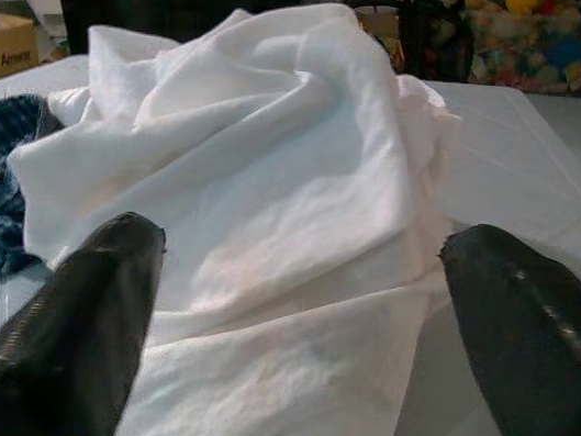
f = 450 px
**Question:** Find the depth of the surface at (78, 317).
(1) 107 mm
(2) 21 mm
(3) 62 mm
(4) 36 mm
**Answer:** 3

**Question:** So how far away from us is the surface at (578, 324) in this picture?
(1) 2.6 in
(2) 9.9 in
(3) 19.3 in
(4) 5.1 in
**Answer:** 1

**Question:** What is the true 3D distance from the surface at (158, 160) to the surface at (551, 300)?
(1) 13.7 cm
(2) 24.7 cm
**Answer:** 1

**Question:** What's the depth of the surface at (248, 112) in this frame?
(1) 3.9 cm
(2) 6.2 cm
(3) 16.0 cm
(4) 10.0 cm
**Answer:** 3

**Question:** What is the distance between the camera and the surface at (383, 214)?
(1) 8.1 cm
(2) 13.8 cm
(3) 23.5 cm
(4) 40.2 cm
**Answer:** 2

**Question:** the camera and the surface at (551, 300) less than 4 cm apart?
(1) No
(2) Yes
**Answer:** 1

